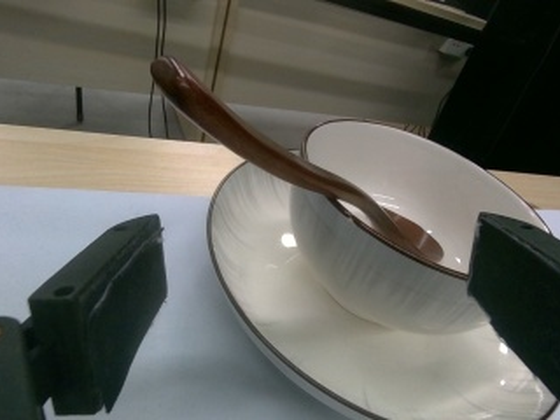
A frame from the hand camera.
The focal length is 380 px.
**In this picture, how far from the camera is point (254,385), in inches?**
5.8 in

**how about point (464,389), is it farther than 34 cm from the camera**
no

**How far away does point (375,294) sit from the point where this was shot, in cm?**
13.5 cm

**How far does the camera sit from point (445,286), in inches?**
4.8 in

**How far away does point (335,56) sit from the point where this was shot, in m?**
1.429 m

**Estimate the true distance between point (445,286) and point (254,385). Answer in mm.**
82 mm

